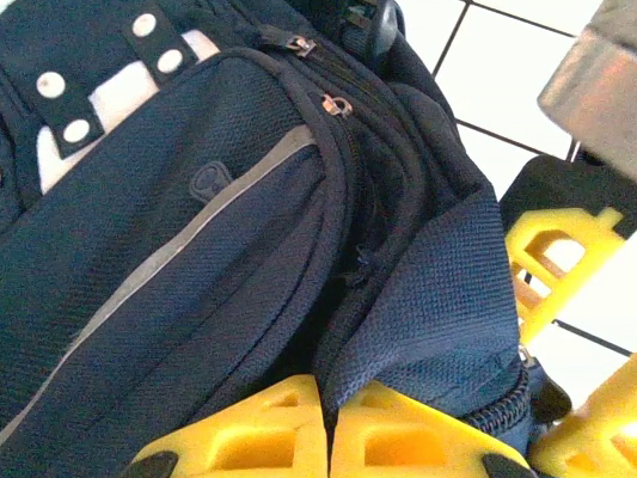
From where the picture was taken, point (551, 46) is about 328 mm away.
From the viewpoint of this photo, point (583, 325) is 265 mm away.
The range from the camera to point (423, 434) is 71 mm.
